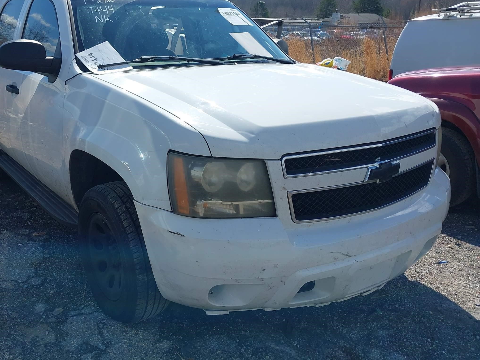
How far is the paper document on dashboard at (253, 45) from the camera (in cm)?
365.8
